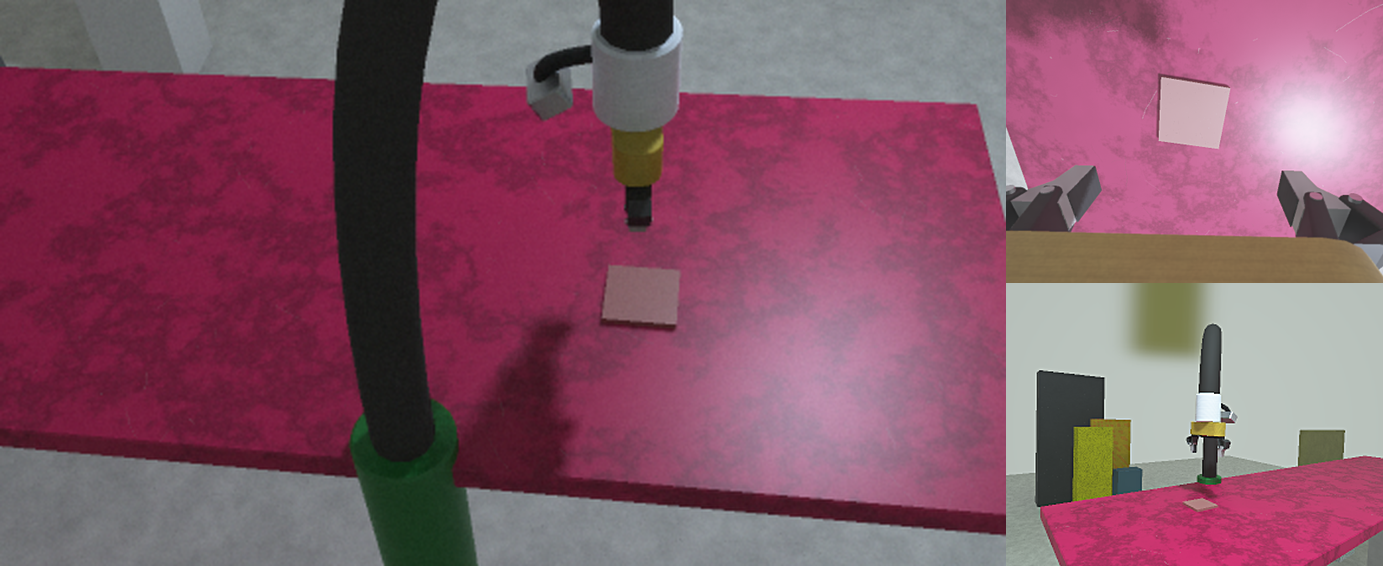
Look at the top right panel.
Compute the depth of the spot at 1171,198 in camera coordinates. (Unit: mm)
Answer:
287 mm
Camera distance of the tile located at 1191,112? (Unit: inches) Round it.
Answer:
9 in
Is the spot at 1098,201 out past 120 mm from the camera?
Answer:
yes
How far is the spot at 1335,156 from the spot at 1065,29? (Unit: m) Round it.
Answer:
0.31 m
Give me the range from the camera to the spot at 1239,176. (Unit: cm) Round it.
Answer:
27 cm
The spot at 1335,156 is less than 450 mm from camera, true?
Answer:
yes
